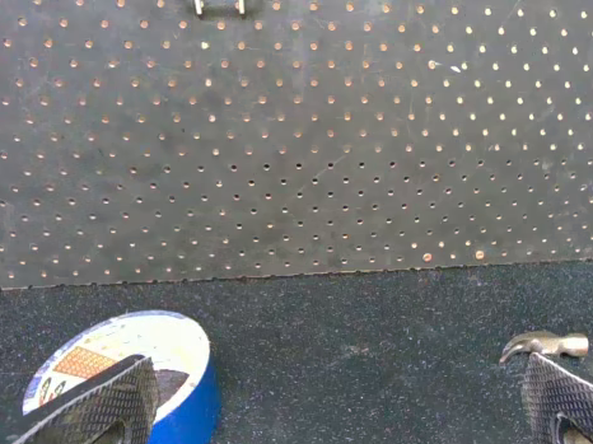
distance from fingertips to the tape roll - 20.9 centimeters.
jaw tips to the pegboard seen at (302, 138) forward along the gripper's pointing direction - 25.1 centimeters.
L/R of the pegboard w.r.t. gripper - Left.
